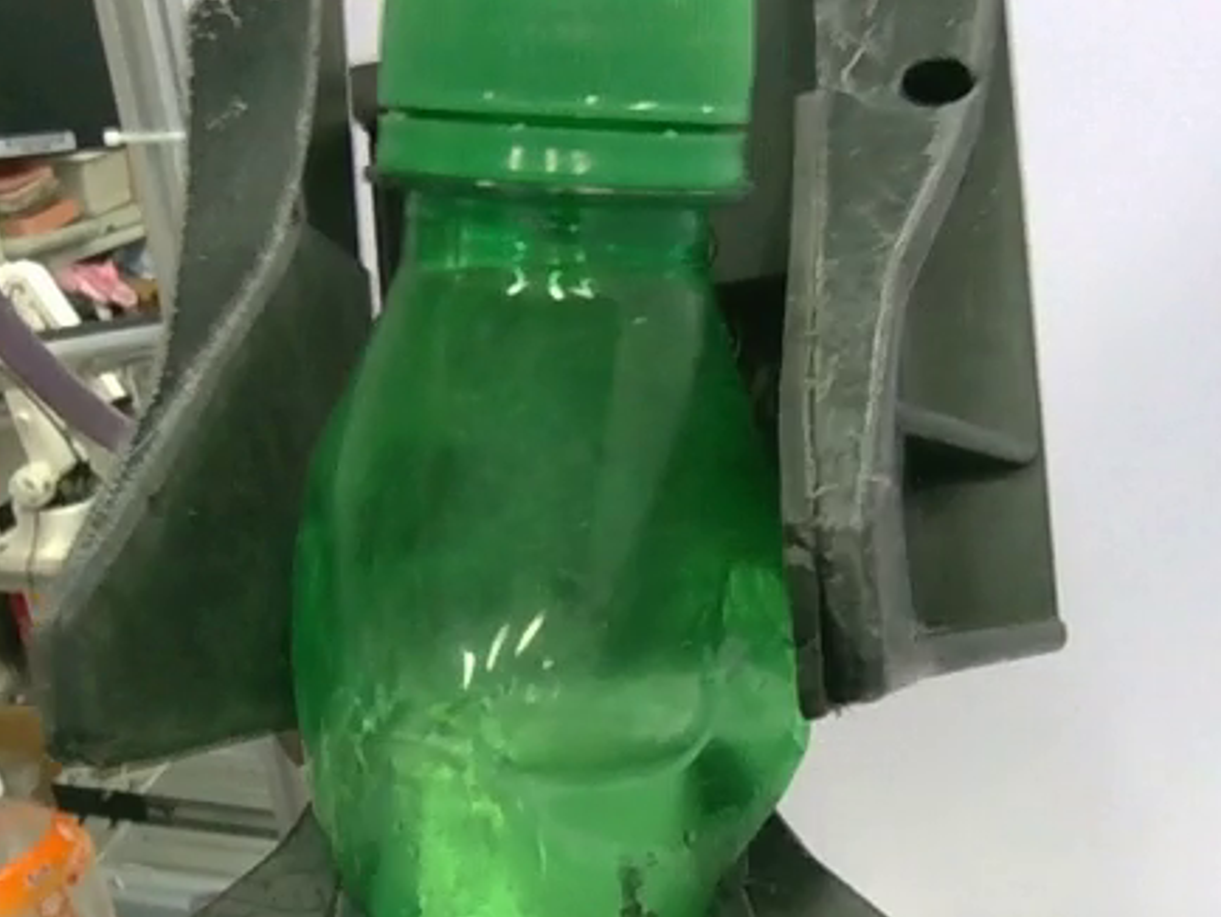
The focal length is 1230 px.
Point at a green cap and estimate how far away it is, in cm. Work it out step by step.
Location: (566, 57)
Endpoints: (383, 64), (749, 73)
Size in the image = √((749 - 383)² + (73 - 64)²) = 366 px
Physical size ≈ 2.8 cm
Distance from the camera = focal length × physical size / size in the image = 1230 × 2.8 / 366 = 9.4 cm
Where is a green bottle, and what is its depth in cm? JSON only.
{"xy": [550, 718], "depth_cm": 9.8}
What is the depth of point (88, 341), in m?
0.886
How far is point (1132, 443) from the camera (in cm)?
60.0
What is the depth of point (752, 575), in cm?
10.2
